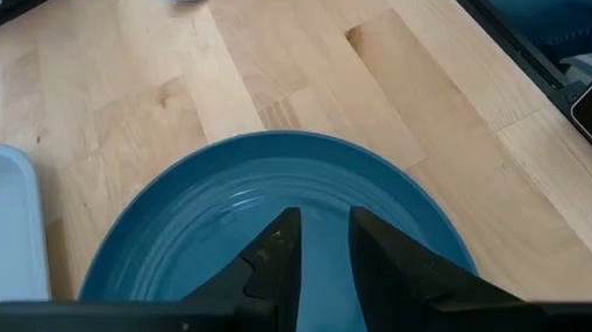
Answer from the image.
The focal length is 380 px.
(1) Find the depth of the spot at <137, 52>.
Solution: approximately 0.365m
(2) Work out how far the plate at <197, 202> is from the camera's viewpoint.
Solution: approximately 0.275m
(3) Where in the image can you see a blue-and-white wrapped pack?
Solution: I can't tell, because I don't see any blue-and-white wrapped pack.
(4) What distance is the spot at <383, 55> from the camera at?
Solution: approximately 0.299m
